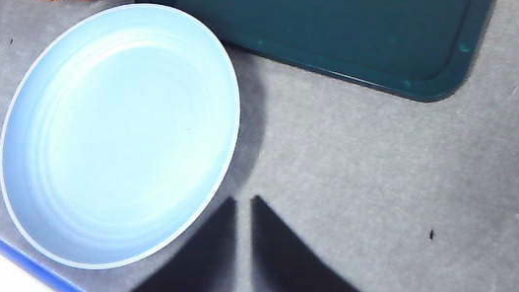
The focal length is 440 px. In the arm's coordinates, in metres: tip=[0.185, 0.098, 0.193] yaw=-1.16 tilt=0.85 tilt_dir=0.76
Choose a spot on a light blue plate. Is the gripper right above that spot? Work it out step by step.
Light blue plate: at (121, 127)
Where the gripper would land: (341, 259)
Offset right in the picture ≈ -0.162 m
Offset up in the picture ≈ 0.099 m
Picture right, in the arm's axes = (cos(yaw), sin(yaw)) = (cos(-1.16), sin(-1.16)) = (0.399, -0.917)
Picture up, in the arm's axes = (-sin(yaw), cos(yaw)) = (0.917, 0.399)
Move = offset right · picture right + offset up · picture up = -0.162 · (0.399, -0.917) + 0.099 · (0.917, 0.399) = (0.026, 0.188) m
Goal = tip + move = (0.185, 0.098) + (0.026, 0.188) = (0.211, 0.286) m
Length of the move = √(0.026² + 0.188²) = 0.190 m
Lined up (within 0.02 m)? 0.190 ≥ 0.02, so no
